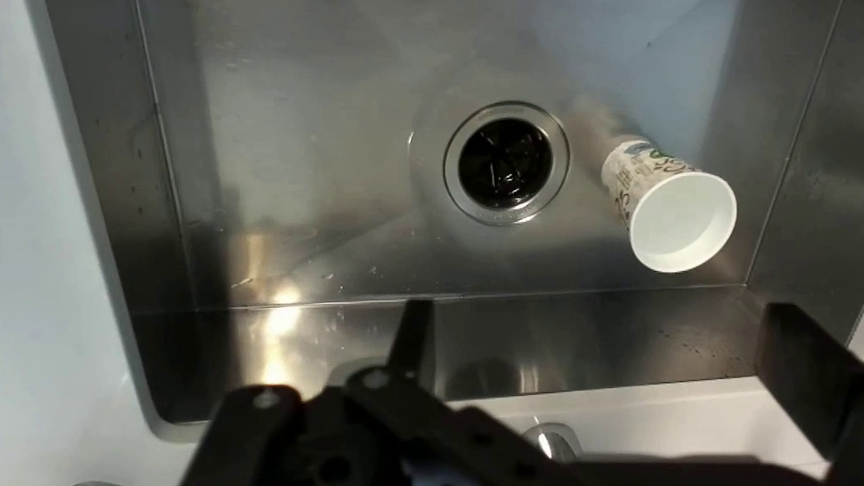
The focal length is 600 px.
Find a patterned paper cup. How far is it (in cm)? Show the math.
Location: (651, 179)
Edges: (635, 256), (686, 163)
Span in pixels = √((686 − 635)² + (256 − 163)²) = 106 px
True span ≈ 8.2 cm
Depth = focal length × true span / span in pixels = 600 × 8.2 / 106 = 46.4 cm
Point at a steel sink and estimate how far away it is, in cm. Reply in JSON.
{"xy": [321, 126], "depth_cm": 50.3}
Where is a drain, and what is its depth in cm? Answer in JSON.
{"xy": [506, 164], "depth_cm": 56.4}
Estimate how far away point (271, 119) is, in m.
0.493
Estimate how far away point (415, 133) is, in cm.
52.3
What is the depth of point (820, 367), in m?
0.131
